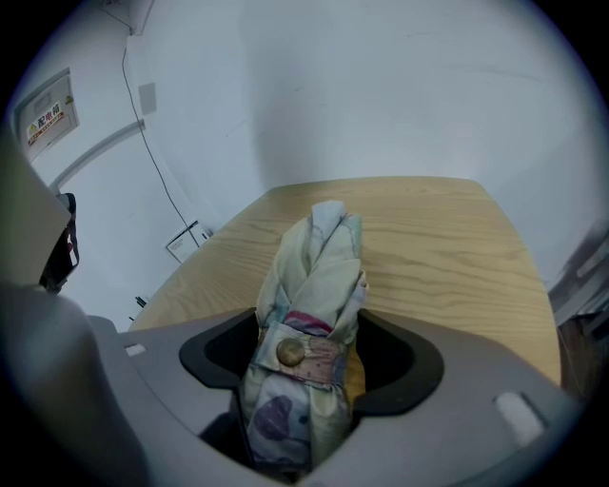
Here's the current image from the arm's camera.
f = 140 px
Query: Estimate, in the real 3D scene, the distance from the surface at [252, 282] to the surface at [262, 178]. I need it in cm. A rough figure will do. Just the number.
Result: 43
Query: Please tell me the depth of the surface at [423, 194] as seen from the camera. I need it in cm. A rough figure will do. Just the number.
Result: 20
Query: Estimate how far from the lens the surface at [174, 261] is. I need it in cm. A rough figure will do. Just the number.
Result: 86
Query: How far is the surface at [204, 223] from me, looking through this camera? I need it in cm. A rough figure will do. Just the number.
Result: 98
Query: From the surface at [204, 223], how far is the surface at [379, 187]? I need it in cm. A rough figure will do. Just the number.
Result: 119
Query: depth of the surface at [252, 282]
I need it in cm. A rough figure will do. Just the number.
Result: 18
Query: Guess how far the surface at [262, 178] is from the lens. I need it in cm. A rough figure will do. Just the number.
Result: 50
